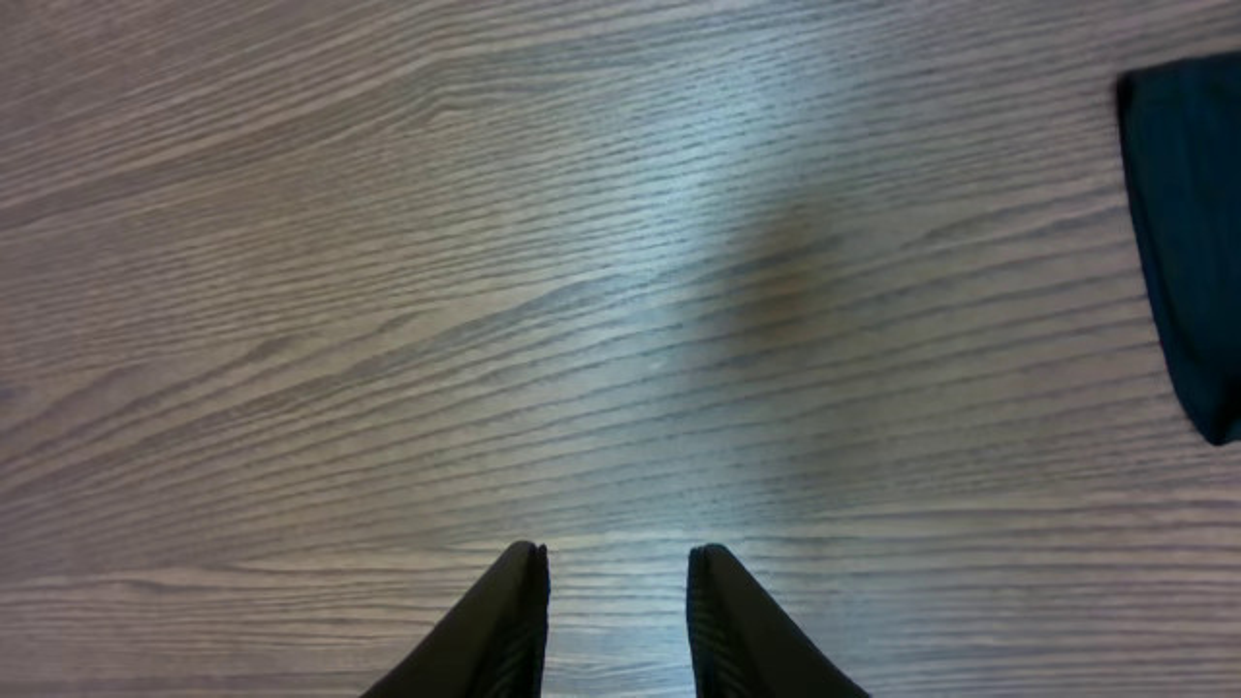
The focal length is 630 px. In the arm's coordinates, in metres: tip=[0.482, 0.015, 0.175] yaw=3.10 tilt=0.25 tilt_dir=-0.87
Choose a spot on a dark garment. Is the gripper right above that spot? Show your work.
Dark garment: at (1177, 97)
Spot straight below the gripper: (689, 325)
Error right in the picture ≈ 0.161 m
Error up in the picture ≈ 0.088 m
Picture right, in the arm's axes = (cos(yaw), sin(yaw)) = (cos(3.10), sin(3.10)) = (-0.999, 0.042)
Picture up, in the arm's axes = (-sin(yaw), cos(yaw)) = (-0.042, -0.999)
Move = error right × picture right + error up × picture up = 0.161 × (-0.999, 0.042) + 0.088 × (-0.042, -0.999) = (-0.165, -0.081) m
New position = tip + move = (0.482, 0.015) + (-0.165, -0.081) = (0.317, -0.066) m
Length of the move = √((-0.165)² + (-0.081)²) = 0.184 m
Lined up (within 0.02 m)? 0.184 ≥ 0.02, so no
